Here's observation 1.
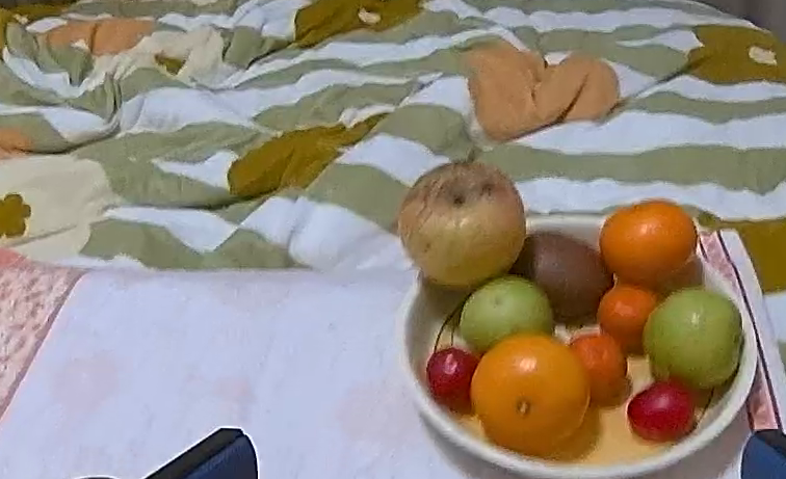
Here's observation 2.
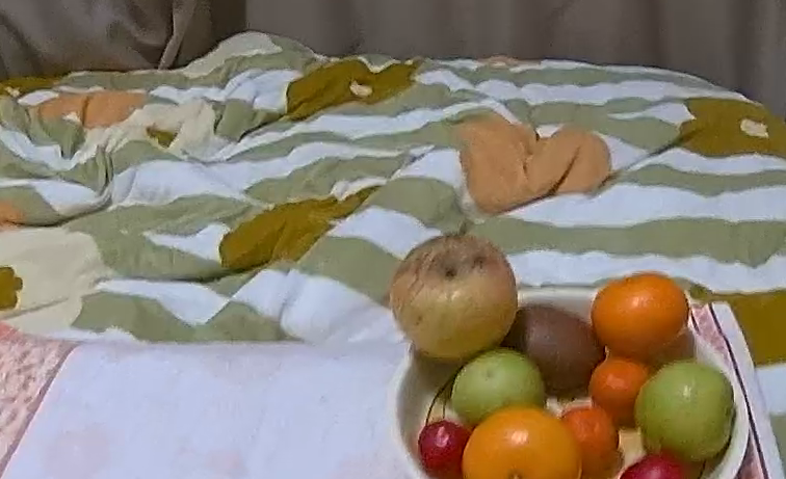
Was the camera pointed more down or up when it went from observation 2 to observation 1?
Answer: Down
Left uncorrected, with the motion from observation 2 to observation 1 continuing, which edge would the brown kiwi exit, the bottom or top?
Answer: Top
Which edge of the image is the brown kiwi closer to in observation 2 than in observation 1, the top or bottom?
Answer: Bottom
